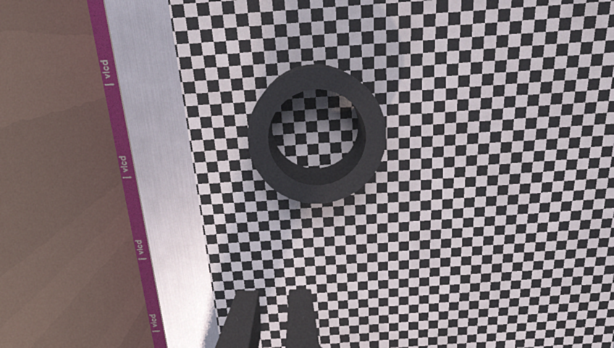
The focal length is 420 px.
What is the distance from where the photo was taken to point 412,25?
1.143 feet

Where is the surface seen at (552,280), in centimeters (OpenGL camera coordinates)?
(24.6, -10.7, -42.2)

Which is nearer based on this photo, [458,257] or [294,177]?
[294,177]

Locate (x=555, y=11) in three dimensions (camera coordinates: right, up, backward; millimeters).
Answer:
(204, 133, -347)

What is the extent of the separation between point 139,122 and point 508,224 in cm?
35.4

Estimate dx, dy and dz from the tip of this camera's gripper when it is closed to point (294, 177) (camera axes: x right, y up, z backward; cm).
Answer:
(0.2, 4.7, -18.8)

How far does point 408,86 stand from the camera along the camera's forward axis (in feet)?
1.191

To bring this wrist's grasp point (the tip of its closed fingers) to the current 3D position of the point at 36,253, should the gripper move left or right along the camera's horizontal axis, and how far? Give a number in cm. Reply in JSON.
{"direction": "left", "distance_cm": 48.0}

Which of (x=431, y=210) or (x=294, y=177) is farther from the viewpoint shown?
(x=431, y=210)

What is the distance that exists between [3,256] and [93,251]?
286mm

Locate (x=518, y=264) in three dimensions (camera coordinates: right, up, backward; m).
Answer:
(0.208, -0.090, -0.416)

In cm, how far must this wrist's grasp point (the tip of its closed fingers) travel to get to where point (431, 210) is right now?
27.6

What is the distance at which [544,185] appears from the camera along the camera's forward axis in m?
0.392

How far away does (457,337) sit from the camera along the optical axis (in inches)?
17.37

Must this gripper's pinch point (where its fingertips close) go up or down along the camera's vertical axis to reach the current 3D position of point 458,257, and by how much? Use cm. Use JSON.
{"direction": "down", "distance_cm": 3.2}

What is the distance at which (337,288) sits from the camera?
16.61 inches

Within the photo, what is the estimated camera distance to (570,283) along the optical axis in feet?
1.390

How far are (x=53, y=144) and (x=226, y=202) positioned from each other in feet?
2.044

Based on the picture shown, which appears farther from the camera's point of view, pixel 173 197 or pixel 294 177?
pixel 173 197

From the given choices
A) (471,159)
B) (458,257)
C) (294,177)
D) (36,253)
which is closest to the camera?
(294,177)

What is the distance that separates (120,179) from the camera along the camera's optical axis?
112.6 centimetres

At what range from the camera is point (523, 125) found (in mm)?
375

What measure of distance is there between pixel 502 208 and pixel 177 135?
309 millimetres

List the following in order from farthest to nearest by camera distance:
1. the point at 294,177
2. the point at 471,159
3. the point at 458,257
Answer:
1. the point at 458,257
2. the point at 471,159
3. the point at 294,177

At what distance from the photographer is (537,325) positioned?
438mm

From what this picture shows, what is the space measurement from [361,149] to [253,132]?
0.287 ft

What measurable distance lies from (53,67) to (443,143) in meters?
0.812
